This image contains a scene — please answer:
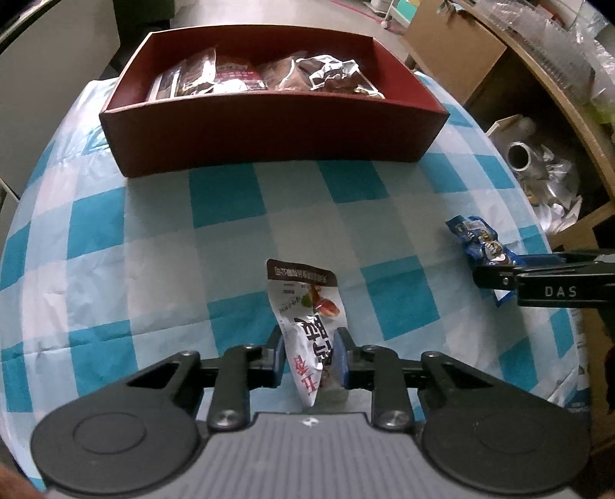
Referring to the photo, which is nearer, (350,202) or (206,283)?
(206,283)

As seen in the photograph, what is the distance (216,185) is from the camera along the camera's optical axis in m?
0.207

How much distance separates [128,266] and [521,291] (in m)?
0.262

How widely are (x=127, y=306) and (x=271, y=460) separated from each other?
0.529 ft

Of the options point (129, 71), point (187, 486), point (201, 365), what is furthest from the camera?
point (129, 71)

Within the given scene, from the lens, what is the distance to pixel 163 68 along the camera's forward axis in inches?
9.40

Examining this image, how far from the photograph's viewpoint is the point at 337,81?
0.212 metres

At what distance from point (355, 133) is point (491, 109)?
588 mm

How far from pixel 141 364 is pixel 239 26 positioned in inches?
13.41

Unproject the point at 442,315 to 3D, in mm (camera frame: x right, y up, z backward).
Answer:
(105, -38, -206)

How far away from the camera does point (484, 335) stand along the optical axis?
0.684ft

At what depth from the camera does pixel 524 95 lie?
456 millimetres

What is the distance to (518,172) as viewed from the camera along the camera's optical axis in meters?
0.417

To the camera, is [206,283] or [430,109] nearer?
[206,283]

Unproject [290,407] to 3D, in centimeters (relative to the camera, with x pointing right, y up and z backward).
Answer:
(-1.2, -8.7, -16.2)

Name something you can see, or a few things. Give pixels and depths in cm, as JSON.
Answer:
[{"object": "white snack packet", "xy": [304, 303], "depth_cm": 15.9}, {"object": "blue packet", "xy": [481, 242], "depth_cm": 20.2}, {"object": "dark red box", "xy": [269, 127], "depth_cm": 19.0}]

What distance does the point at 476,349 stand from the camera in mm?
202

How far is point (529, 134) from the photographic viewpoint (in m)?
0.456
